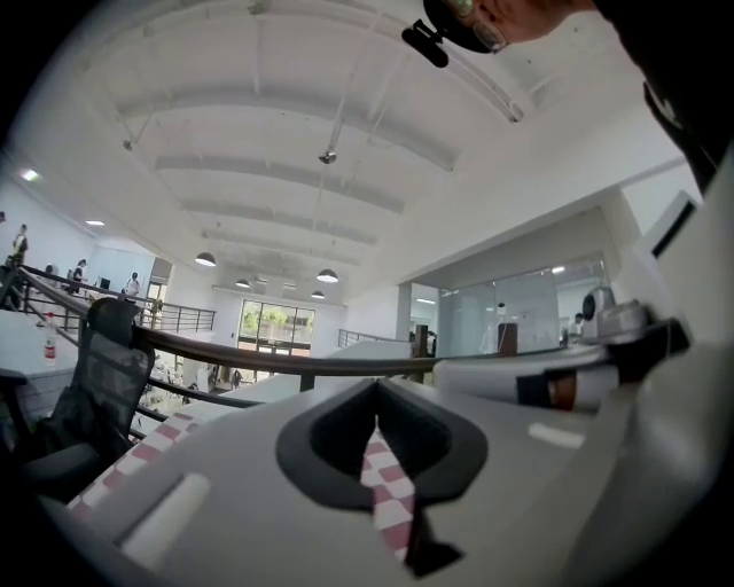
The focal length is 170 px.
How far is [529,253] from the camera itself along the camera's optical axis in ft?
6.192

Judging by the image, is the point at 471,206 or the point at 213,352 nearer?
the point at 213,352

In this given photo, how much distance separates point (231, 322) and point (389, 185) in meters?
6.412

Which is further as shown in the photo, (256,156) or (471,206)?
(256,156)

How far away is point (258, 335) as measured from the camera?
206.87 inches

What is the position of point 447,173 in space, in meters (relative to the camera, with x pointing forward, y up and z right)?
(2.276, 1.918, 1.234)

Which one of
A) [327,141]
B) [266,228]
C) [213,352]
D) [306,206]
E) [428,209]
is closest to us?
[213,352]

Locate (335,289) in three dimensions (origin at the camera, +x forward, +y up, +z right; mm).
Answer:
(6267, 188, -1258)

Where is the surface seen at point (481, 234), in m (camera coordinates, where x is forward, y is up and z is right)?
(1.701, 0.680, 1.255)

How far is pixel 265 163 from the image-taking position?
2391mm

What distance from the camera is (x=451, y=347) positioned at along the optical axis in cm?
413.7

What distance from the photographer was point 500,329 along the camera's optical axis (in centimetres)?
138.7

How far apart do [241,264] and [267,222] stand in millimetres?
2733

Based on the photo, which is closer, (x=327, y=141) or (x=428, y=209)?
(x=327, y=141)

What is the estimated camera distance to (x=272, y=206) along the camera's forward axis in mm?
3456

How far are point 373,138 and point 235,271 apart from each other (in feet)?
20.189

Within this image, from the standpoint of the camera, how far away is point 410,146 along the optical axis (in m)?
1.860

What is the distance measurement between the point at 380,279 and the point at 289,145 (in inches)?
128.93

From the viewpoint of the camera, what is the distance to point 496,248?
1.908m

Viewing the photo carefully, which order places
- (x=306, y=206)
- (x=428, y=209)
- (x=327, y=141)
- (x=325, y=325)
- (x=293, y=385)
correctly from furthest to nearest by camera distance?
(x=325, y=325)
(x=306, y=206)
(x=428, y=209)
(x=327, y=141)
(x=293, y=385)

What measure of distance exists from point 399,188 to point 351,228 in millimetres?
1690

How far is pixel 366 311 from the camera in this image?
16.451 ft

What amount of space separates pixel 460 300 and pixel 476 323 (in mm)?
763
